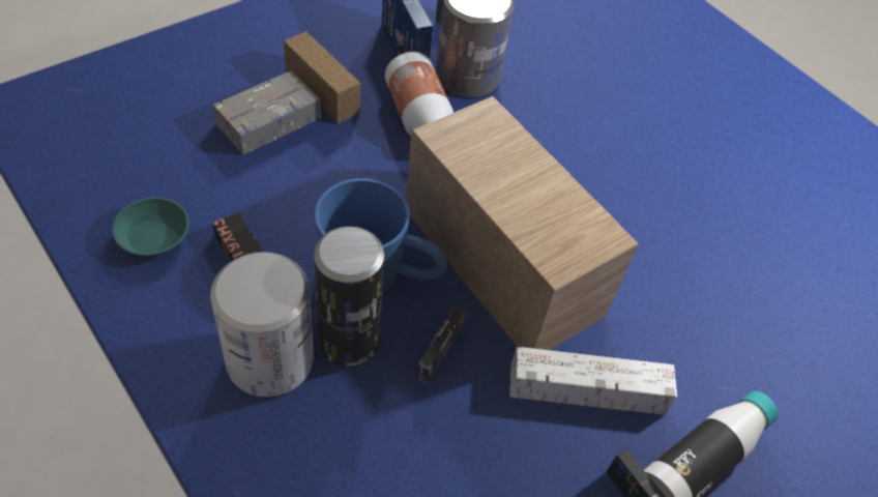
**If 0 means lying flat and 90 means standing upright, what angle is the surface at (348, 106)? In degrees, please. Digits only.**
90

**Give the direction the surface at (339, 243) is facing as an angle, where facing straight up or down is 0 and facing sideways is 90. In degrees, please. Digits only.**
0

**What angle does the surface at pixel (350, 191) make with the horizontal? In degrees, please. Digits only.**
86

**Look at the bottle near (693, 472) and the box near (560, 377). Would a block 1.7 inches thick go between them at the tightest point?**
nope

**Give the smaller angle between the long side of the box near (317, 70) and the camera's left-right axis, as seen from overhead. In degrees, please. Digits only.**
50

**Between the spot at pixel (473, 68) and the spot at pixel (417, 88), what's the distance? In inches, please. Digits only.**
3.0

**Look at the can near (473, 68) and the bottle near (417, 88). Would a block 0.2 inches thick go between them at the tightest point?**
yep

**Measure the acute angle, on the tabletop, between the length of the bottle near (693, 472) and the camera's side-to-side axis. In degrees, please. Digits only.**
38

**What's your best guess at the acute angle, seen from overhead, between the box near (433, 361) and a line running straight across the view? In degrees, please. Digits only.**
63

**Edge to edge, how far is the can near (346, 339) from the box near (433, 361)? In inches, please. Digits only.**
1.7

